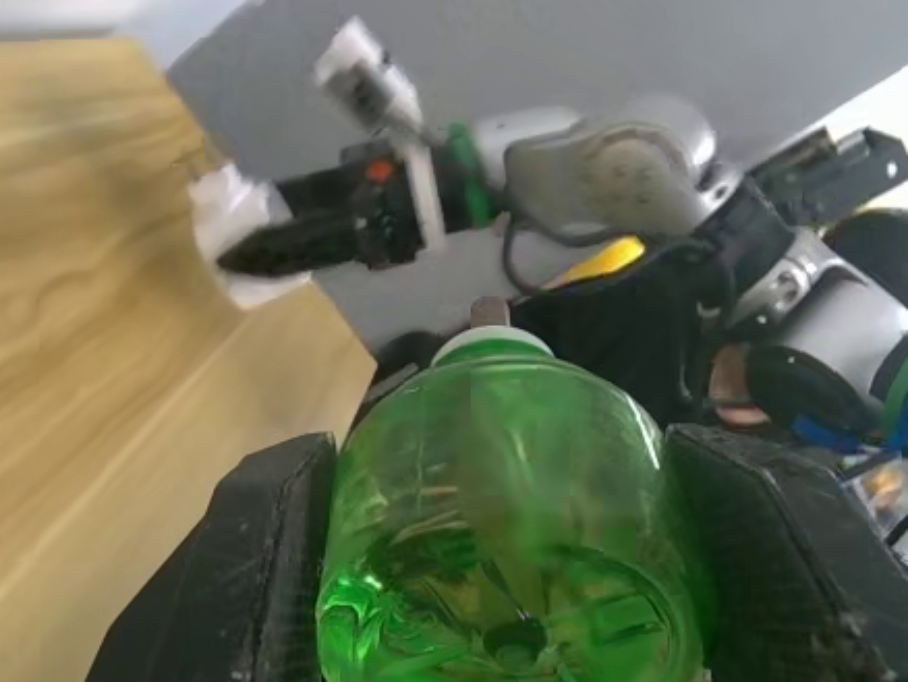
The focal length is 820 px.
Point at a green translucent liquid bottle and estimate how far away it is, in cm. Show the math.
Pixel: (513, 604)
Opposite edges: (332, 518), (703, 574)
Size in pixels = √((703 − 332)² + (574 − 518)²) = 375 px
Real size ≈ 3.9 cm
Distance = focal length × real size ÷ size in pixels = 820 × 3.9 ÷ 375 = 8.5 cm
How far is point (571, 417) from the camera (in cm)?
9.0
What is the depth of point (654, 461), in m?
0.090
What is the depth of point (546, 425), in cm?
8.8
